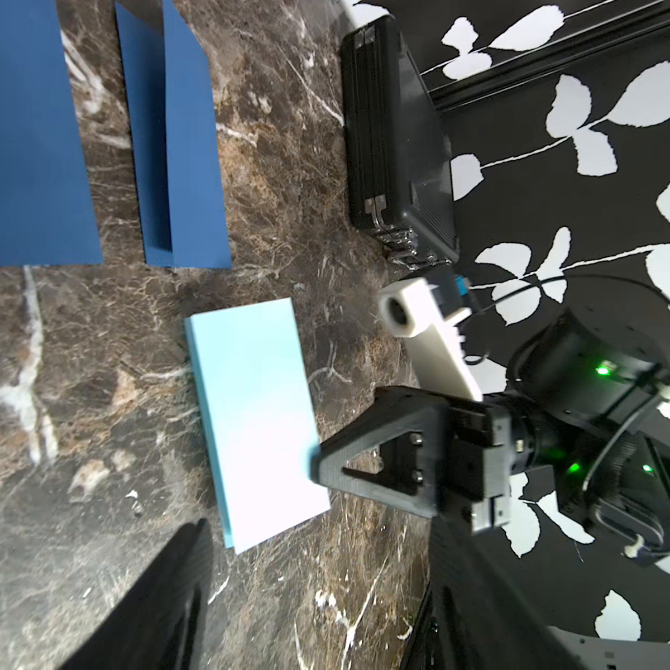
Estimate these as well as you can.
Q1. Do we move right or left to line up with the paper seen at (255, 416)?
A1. left

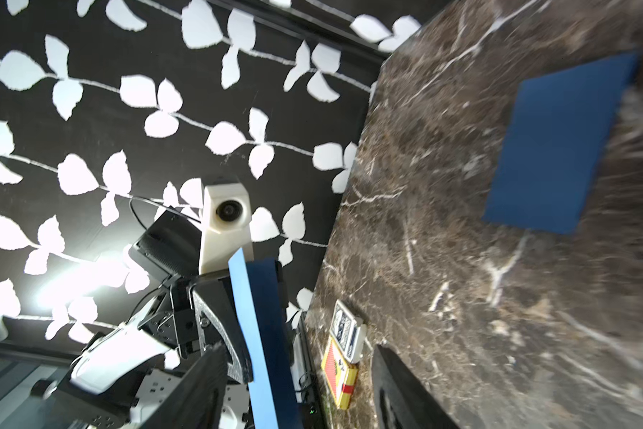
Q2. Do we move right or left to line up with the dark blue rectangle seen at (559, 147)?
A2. right

